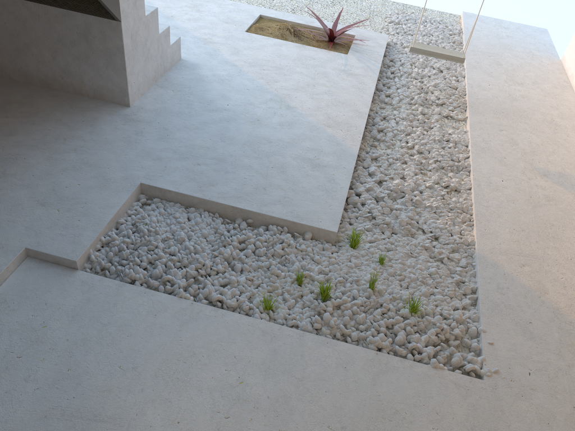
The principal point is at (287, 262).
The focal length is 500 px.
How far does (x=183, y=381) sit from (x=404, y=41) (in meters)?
4.66

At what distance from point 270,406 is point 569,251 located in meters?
2.18

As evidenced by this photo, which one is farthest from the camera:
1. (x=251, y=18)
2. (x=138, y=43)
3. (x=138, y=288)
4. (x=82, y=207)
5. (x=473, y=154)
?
(x=251, y=18)

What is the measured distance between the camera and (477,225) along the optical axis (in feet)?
10.3

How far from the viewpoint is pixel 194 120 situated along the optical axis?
3494 mm

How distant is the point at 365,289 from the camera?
260cm

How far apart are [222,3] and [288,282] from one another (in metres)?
3.97

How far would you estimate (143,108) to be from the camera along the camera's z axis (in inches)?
139

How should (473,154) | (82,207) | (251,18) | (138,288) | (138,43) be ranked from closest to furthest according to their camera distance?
(138,288) < (82,207) < (138,43) < (473,154) < (251,18)

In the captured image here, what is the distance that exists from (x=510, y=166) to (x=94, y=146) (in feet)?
9.67

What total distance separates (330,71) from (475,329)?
281 centimetres

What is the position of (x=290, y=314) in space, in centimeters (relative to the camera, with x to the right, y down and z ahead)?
(1, 26, 249)

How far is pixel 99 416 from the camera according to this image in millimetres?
1943

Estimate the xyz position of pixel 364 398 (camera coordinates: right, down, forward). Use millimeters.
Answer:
(334, 591, 2147)

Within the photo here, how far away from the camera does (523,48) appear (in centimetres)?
562

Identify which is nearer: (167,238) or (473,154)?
(167,238)

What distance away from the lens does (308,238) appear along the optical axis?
112 inches

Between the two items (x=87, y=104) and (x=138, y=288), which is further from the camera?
(x=87, y=104)

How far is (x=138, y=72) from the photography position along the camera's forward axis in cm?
351

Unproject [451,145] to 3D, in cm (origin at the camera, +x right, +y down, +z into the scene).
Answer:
(128, -91, 388)

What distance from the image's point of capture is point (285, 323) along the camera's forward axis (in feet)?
8.00

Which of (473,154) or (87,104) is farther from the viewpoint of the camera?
(473,154)

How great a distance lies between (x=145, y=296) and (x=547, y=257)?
7.69 feet
